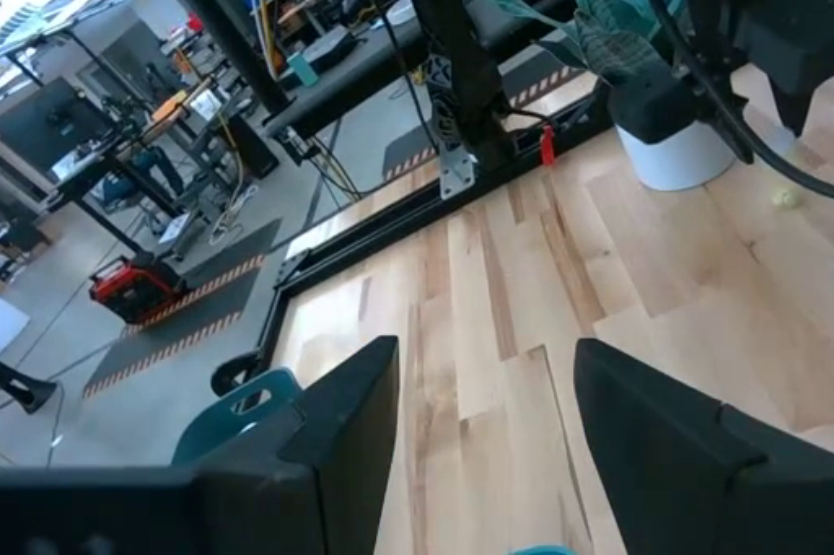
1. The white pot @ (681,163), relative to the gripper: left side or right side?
From what I can see, right.
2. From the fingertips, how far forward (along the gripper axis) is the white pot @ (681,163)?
About 37.6 centimetres, forward only.
